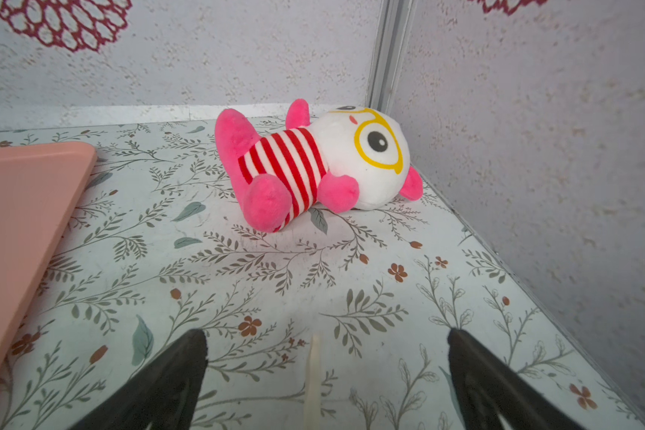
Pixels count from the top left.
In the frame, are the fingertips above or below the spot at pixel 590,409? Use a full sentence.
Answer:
In the frame, the fingertips are above the spot at pixel 590,409.
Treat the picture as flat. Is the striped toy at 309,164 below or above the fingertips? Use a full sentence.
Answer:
In the picture, the striped toy at 309,164 is above the fingertips.
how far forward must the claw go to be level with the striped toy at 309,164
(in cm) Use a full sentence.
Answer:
Ignoring sideways offset, the striped toy at 309,164 is ahead of the fingertips along the gripper's pointing direction by 16cm.
